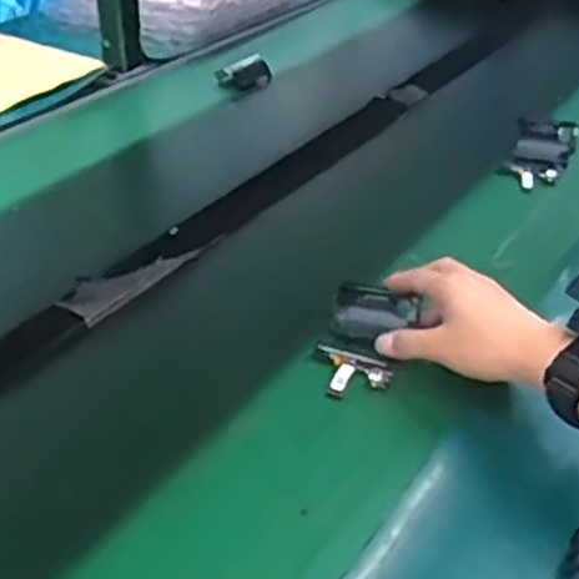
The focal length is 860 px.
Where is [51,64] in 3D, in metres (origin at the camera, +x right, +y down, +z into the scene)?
(-0.320, -0.303, 1.140)

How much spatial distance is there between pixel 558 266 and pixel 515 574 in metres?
0.361

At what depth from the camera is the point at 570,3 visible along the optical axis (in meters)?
1.348

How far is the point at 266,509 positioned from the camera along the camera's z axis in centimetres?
57.4

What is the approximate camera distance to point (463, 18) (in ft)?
4.418

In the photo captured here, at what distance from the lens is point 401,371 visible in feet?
2.144

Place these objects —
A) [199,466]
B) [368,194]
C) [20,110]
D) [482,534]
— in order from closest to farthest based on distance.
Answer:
[482,534]
[199,466]
[368,194]
[20,110]

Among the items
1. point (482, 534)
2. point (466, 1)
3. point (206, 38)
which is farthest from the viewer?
point (466, 1)

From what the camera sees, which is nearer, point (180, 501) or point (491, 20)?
point (180, 501)

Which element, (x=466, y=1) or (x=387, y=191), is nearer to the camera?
(x=387, y=191)

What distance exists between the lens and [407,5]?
1401 mm

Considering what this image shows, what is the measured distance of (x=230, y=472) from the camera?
1.974 ft

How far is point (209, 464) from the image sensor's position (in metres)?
0.606

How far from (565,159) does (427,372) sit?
0.428 m

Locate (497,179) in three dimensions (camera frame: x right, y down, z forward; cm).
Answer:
(22.9, -12.1, 93.2)

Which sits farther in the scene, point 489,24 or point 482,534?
point 489,24

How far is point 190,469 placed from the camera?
2.002 ft

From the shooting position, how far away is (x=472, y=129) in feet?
3.161

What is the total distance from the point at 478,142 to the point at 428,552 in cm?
55.4

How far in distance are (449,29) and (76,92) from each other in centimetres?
61.2

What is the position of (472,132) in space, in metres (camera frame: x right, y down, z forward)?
(0.207, -0.178, 0.958)

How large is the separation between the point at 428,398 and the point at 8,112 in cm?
70.6
